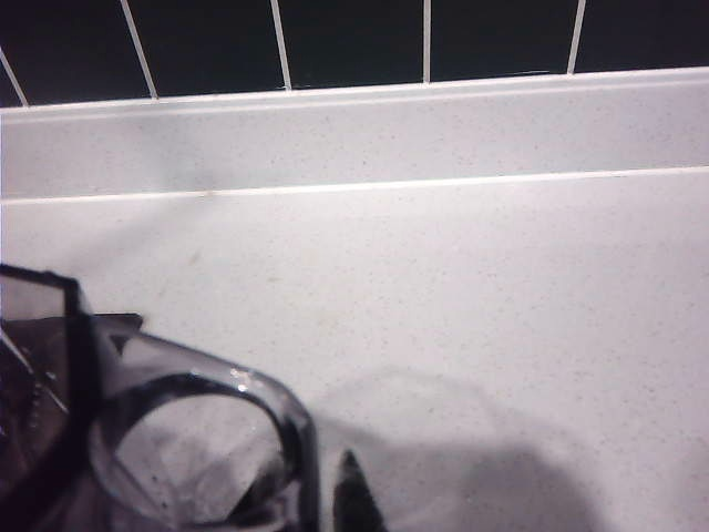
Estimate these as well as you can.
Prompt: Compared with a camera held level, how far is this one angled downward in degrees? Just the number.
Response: 39

